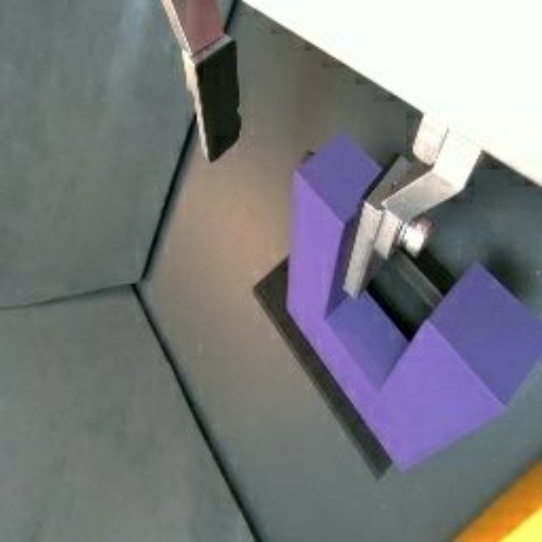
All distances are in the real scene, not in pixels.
The vector from pixel [30, 392] to pixel [253, 113] has a length of 33cm.
Pixel [20, 352] and pixel [113, 458] differ in depth, and the closer of them is pixel [113, 458].
Pixel [43, 462] has a depth from the camera of 33cm.
The distance between the lens and pixel [253, 113] is 28cm.
Pixel [113, 458] and pixel [324, 439] sit about 21cm from each other.
